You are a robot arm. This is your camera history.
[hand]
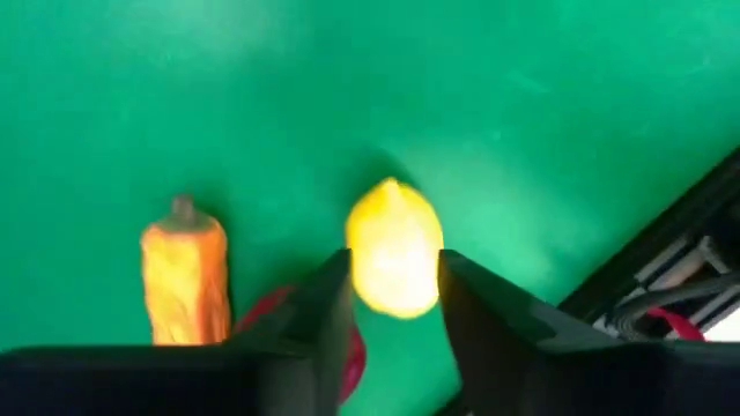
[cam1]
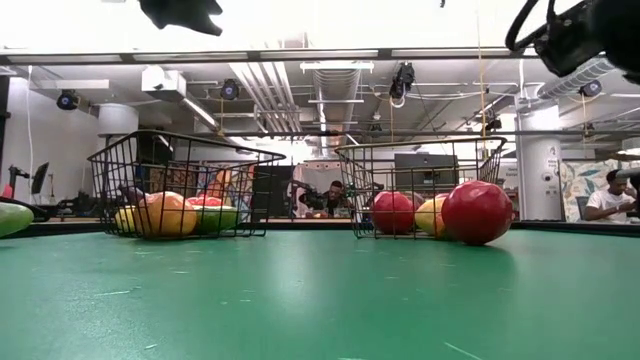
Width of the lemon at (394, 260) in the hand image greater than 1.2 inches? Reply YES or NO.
YES

